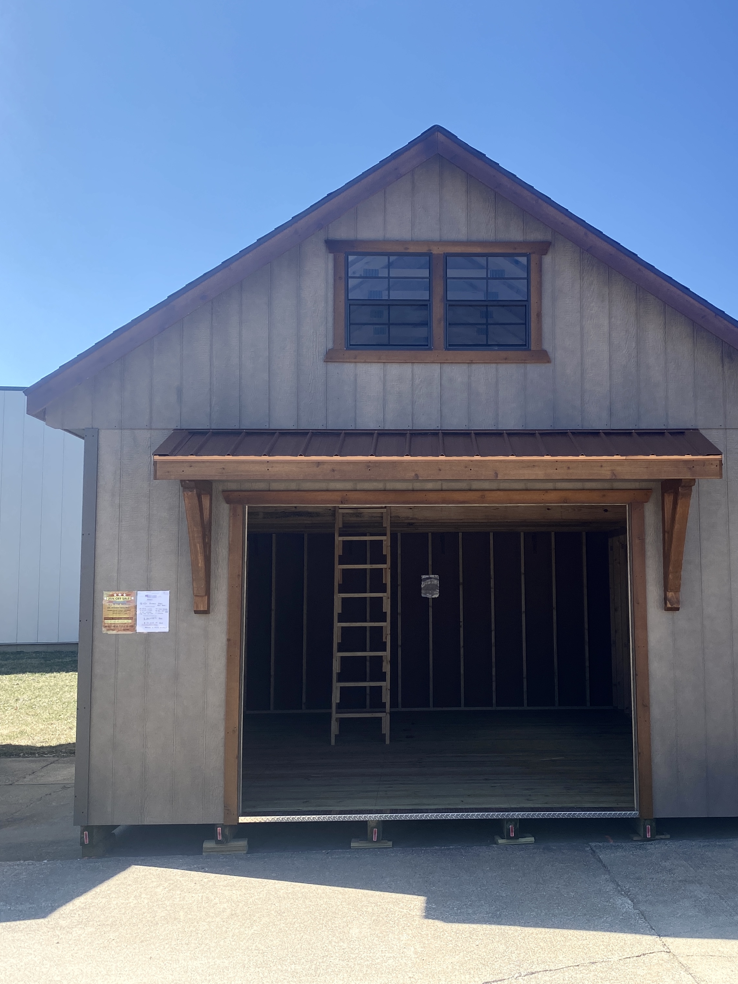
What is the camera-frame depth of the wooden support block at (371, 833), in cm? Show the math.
Opposite edges: (350, 843), (392, 843)
Actual size parallel to the image plane ≈ 34.6 cm
Size in pixels = 392 − 350 = 42 px
Focal length ≈ 860 px
Distance from the camera = focal length × actual size ÷ size in pixels = 860 × 34.6 ÷ 42 = 708.5 cm
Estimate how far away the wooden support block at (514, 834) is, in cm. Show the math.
Opposite edges: (494, 839), (535, 839)
Actual size parallel to the image plane ≈ 33.7 cm
Size in pixels = 535 − 494 = 41 px
Distance from the camera = focal length × actual size ÷ size in pixels = 860 × 33.7 ÷ 41 = 706.9 cm
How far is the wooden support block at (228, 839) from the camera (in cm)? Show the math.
Opposite edges: (202, 843), (247, 842)
Actual size parallel to the image plane ≈ 36.7 cm
Size in pixels = √((247 − 202)² + (843 − 842)²) = 45 px
Distance from the camera = focal length × actual size ÷ size in pixels = 860 × 36.7 ÷ 45 = 701.4 cm
